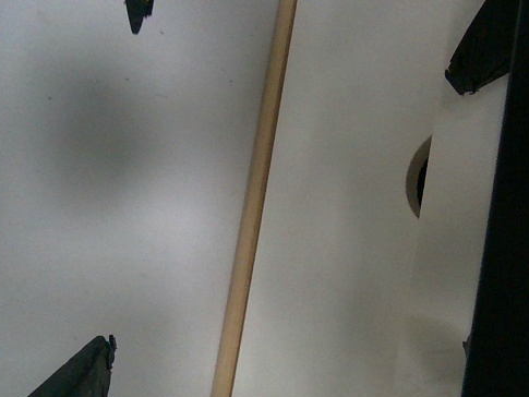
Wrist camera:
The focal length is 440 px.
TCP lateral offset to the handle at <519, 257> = Right 3 cm
